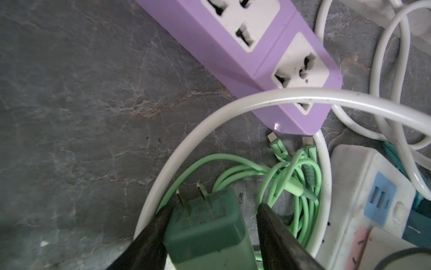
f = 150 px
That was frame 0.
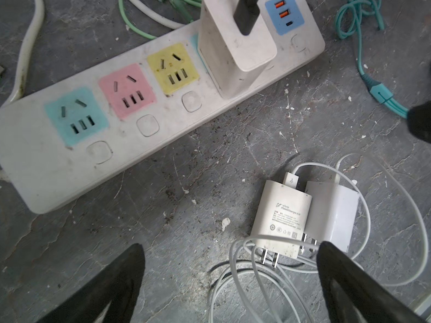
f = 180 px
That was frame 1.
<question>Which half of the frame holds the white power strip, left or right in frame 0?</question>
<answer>right</answer>
